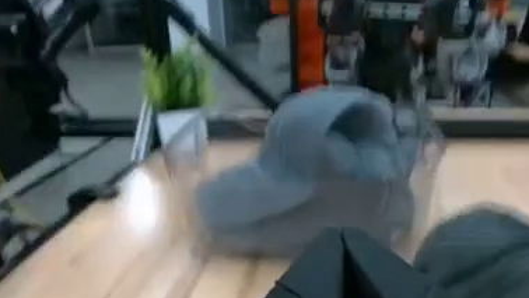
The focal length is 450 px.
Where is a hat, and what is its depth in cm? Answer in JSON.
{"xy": [322, 181], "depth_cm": 38.4}
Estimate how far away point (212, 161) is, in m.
0.681
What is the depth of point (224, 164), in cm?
66.5
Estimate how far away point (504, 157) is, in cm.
64.3
